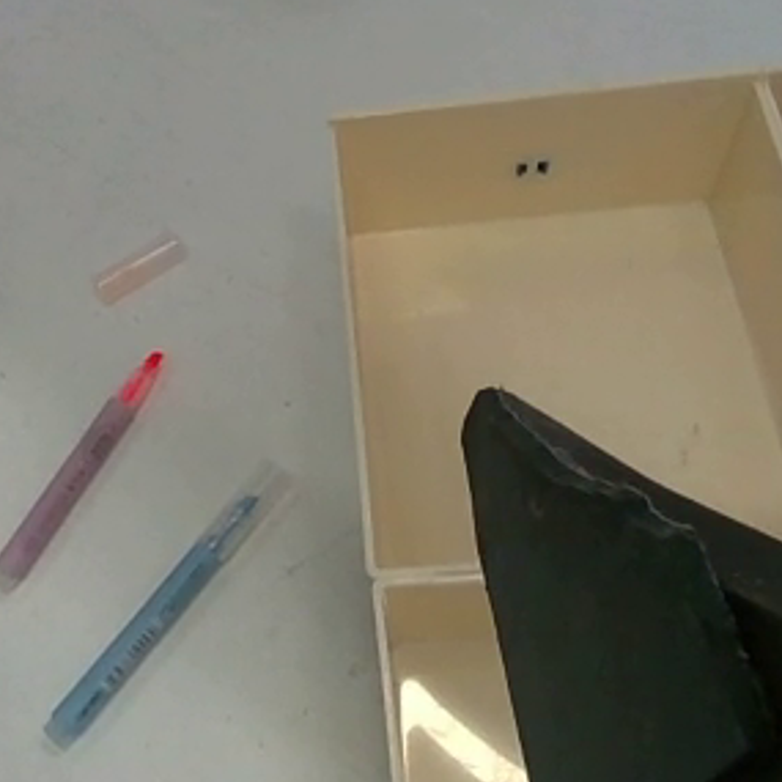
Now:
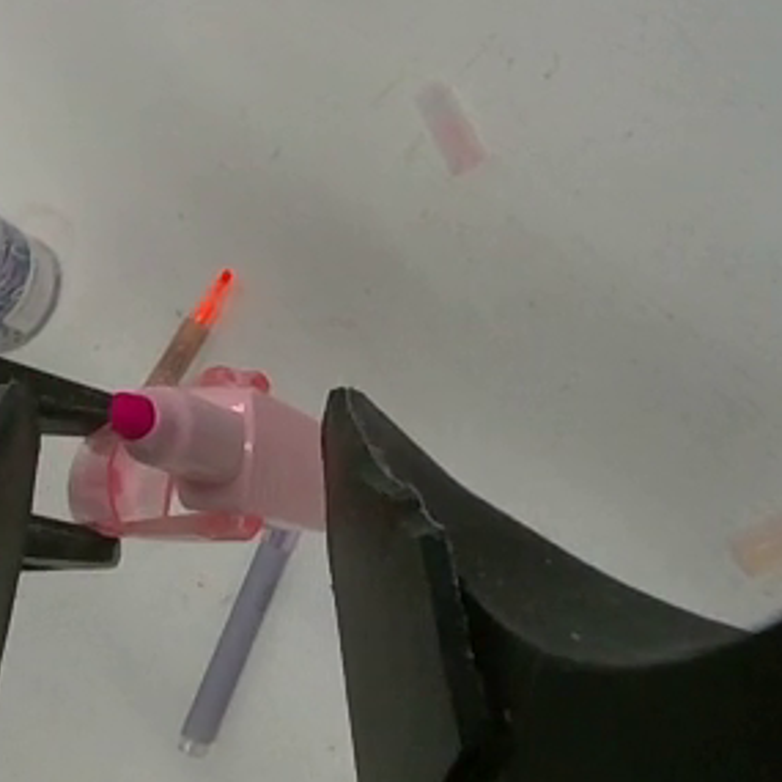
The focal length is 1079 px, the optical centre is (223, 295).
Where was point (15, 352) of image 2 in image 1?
out of view
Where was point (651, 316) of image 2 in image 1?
[48, 150]
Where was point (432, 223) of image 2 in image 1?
out of view
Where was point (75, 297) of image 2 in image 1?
out of view
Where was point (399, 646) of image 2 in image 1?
on the gripper
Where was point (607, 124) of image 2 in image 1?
[25, 31]
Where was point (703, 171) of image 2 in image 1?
[89, 57]
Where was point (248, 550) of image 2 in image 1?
out of view
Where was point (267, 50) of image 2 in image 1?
out of view
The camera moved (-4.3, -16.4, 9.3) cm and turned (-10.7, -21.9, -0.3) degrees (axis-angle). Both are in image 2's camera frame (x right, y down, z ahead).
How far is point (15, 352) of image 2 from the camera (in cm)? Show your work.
Match in image 1: out of view, so can't triangulate
Depth by eye ≈ 51.1 cm
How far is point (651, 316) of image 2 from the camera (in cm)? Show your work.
Match in image 1: (48, 150)
Lens distortion: small
Corrected for the turn = (48, 150) rotated by (10.7, 21.9, 0.3) degrees = (470, -68)
Disparity in y = -68 − 316 = -384 px
Pixels from centre = -68 − 295 = -363 px
Depth = (focal length × move down − pixels from centre × move ahead) / disparity = (1079 × (-16.4) − (-363) × 9.3) / (-384) = (-17695.6 − (-3375.9)) / (-384) = -14319.7 / (-384) = 37.3 cm
